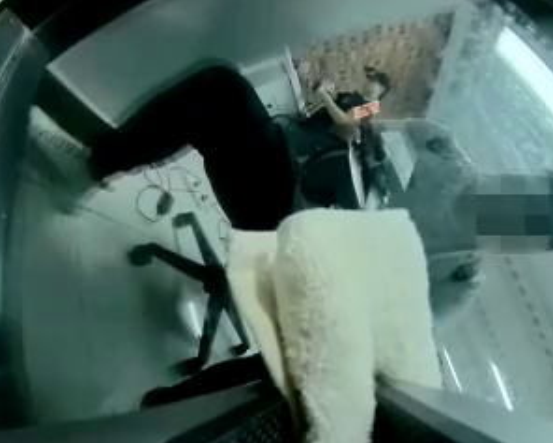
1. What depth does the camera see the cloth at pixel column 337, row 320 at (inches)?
3.3 in
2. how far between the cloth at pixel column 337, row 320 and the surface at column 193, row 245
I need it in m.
1.169 m
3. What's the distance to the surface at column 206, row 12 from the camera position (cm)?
59.5 cm
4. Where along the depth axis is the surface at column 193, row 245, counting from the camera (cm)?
119.1 cm
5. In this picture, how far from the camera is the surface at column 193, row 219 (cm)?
120.7 cm
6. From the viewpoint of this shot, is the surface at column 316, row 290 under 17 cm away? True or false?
true
